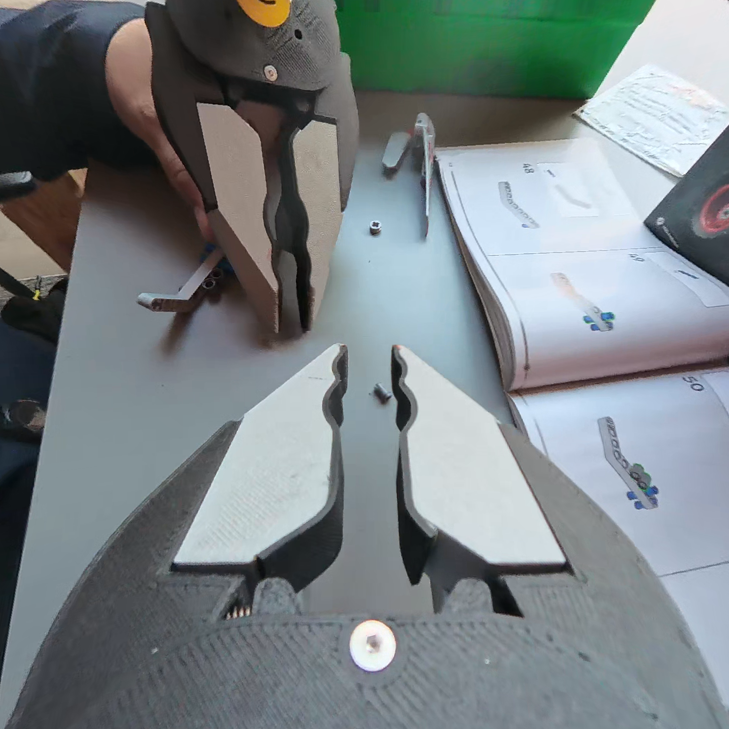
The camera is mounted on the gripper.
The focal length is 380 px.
Query: What's the depth of the spot at pixel (211,105) in this frame? Answer in a sentence.
Result: The camera is separated from the spot at pixel (211,105) by 16.8 centimetres.
Query: How far off is the spot at pixel (714,442) from whoever took this picture? Answer in a sentence.
Result: The spot at pixel (714,442) sits 18.2 centimetres from the camera.
Query: Which one's nearer, the spot at pixel (237,471) or the spot at pixel (569,130)? Answer in a sentence.
Result: Between the spot at pixel (237,471) and the spot at pixel (569,130), the one closer to the camera is the spot at pixel (237,471).
